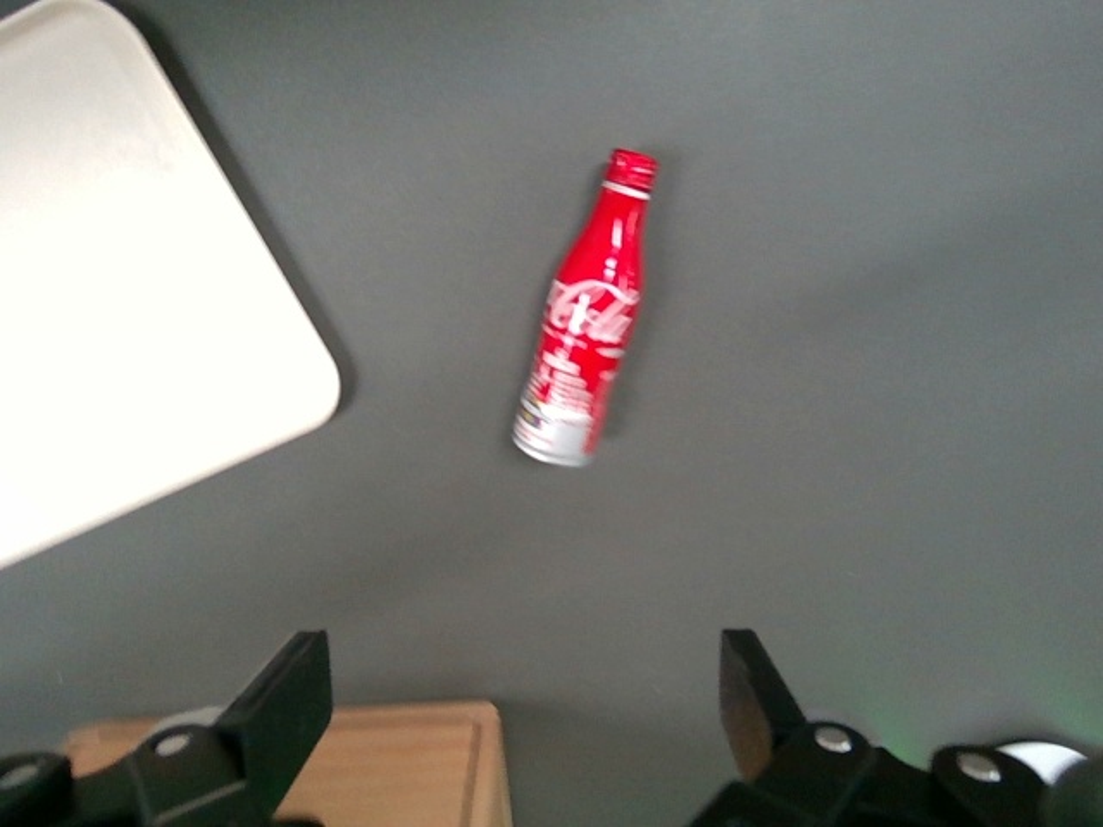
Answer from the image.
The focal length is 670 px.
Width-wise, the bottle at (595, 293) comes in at 5 centimeters.
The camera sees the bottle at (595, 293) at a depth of 37 centimeters.
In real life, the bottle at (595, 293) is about 18 centimeters long.
